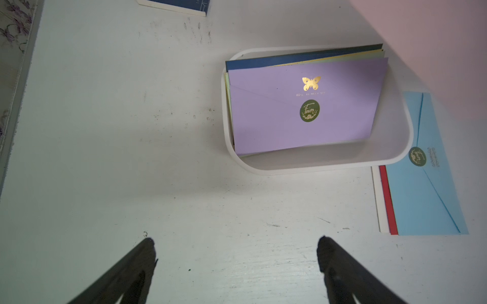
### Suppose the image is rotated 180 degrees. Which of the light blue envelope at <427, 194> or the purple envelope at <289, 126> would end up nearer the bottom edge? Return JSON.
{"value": "the purple envelope"}

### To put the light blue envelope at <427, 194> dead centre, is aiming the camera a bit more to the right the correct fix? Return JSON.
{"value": "yes"}

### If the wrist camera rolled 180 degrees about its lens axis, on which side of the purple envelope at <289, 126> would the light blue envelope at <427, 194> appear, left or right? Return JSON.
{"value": "left"}

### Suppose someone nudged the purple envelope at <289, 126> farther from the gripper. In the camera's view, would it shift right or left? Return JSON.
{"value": "right"}

